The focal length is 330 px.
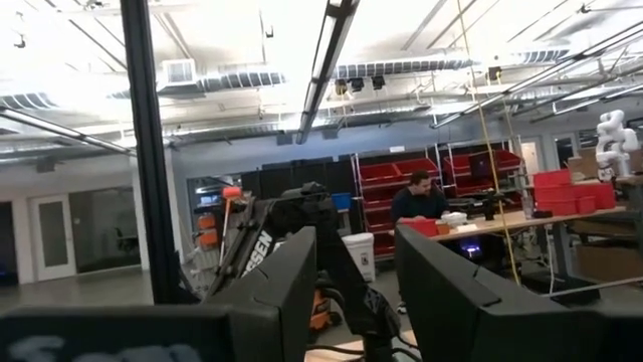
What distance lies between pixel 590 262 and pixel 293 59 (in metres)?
3.45

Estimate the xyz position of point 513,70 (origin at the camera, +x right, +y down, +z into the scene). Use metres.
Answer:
(2.643, -1.552, 4.468)

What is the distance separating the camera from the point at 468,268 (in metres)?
0.07

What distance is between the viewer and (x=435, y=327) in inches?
2.97

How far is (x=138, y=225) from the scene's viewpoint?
4.66 meters

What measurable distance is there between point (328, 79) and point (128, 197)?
11.538 ft

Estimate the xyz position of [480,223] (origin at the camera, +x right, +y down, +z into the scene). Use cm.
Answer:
(121.0, 31.1, 248.6)

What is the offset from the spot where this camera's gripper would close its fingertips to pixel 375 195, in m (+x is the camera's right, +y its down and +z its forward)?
(0.655, 0.140, 4.039)

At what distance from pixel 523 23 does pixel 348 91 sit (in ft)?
7.29

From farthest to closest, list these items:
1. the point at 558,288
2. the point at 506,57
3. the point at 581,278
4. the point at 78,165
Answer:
1. the point at 78,165
2. the point at 506,57
3. the point at 581,278
4. the point at 558,288

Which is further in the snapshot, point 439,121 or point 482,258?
point 439,121

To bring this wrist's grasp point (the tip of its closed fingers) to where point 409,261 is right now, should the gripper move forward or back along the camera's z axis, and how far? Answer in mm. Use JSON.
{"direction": "back", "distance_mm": 19}

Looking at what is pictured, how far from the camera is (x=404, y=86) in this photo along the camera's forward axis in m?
4.65

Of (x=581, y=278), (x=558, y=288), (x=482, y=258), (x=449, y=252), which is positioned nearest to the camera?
(x=449, y=252)

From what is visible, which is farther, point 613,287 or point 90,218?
point 90,218

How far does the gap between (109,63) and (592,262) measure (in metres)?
4.93

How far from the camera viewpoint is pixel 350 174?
4276 millimetres

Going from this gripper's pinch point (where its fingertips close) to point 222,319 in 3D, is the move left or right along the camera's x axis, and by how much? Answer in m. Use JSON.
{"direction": "left", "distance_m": 0.021}

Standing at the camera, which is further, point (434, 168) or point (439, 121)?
point (439, 121)

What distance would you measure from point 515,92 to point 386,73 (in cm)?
198.2

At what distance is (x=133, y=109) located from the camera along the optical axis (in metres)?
0.53

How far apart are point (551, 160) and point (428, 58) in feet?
8.04

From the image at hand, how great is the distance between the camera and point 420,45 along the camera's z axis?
392.5 centimetres

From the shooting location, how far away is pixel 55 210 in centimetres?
456.1

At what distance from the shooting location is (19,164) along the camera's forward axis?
4543 millimetres

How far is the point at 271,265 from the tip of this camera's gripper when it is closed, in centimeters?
4.1

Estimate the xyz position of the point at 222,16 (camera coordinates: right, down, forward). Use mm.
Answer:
(-926, -1535, 2984)
